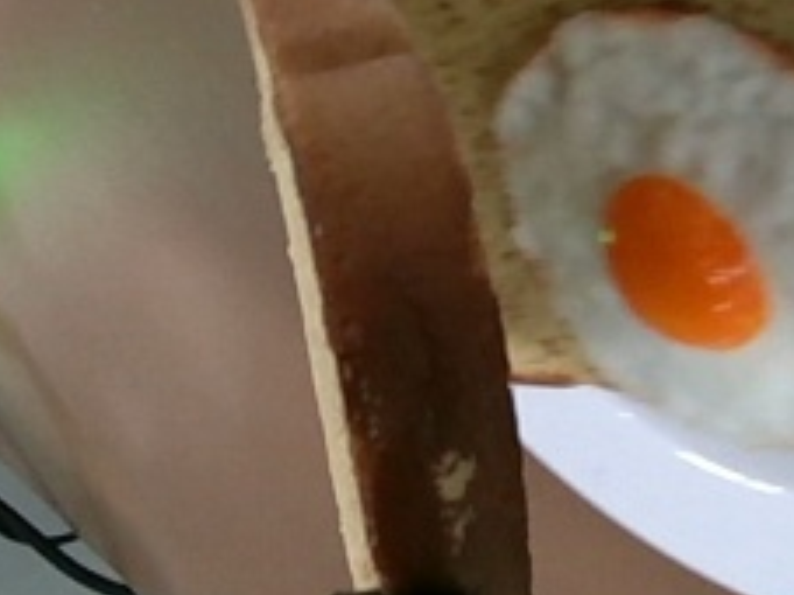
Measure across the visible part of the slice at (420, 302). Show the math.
Actual span ≈ 2.0 cm
Opposite edges: (307, 323), (489, 290)
Span in the image = √((489 - 307)² + (323 - 290)²) = 185 px
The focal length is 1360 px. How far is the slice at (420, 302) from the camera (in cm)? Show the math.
Distance from the camera = focal length · actual span / span in the image = 1360 · 2.0 / 185 = 14.7 cm
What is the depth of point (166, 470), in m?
0.69
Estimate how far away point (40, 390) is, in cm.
77.6
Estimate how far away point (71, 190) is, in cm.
57.3
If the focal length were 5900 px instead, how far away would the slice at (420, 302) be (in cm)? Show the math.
Distance from the camera = focal length · actual span / span in the image = 5900 · 2.0 / 185 = 63.8 cm
